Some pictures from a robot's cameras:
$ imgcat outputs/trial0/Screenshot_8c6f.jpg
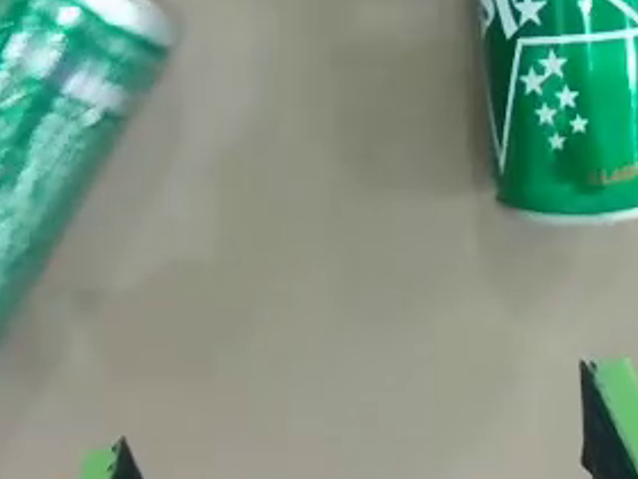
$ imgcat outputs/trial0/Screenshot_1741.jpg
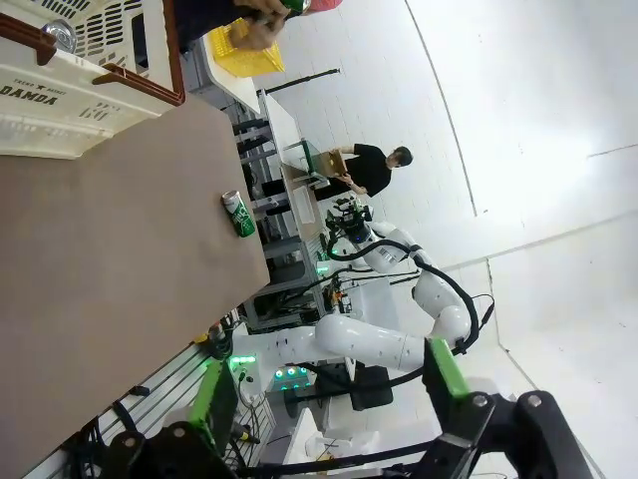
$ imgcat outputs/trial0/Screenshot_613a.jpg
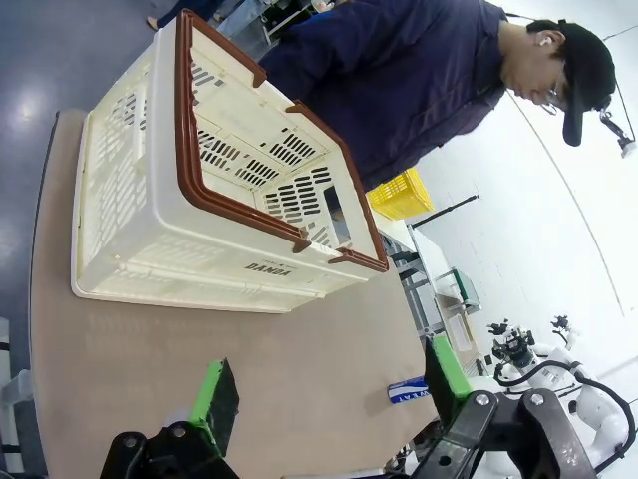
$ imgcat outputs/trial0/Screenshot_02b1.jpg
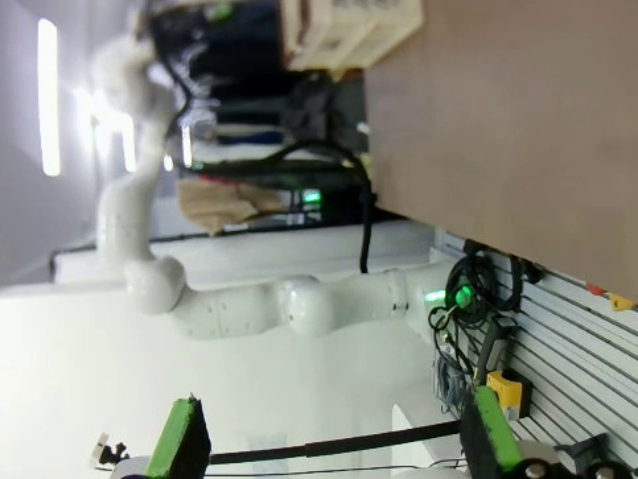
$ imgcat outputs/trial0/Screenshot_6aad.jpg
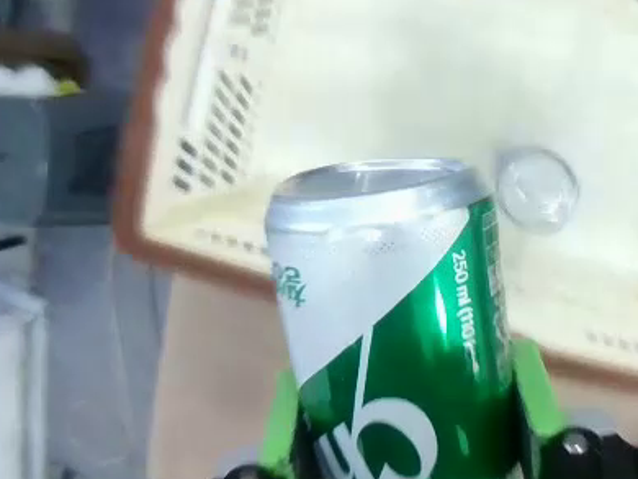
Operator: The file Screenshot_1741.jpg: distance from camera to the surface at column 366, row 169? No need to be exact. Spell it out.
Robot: Three hundred nine centimetres
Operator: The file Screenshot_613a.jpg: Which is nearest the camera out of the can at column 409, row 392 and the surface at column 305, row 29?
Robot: The surface at column 305, row 29
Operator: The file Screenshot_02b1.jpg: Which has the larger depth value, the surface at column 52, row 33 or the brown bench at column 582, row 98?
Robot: The surface at column 52, row 33
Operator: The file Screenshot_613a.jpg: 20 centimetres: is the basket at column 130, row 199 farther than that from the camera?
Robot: Yes
